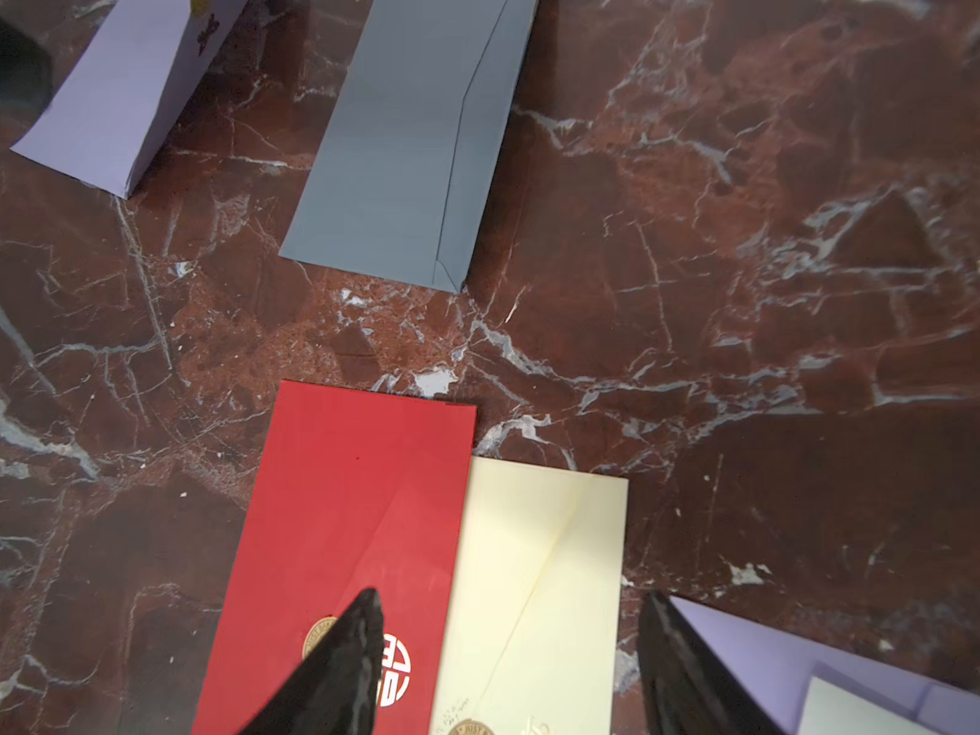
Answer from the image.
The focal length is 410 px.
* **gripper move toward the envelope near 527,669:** Right: 1 centimetre, then down: 9 centimetres, then forward: 4 centimetres
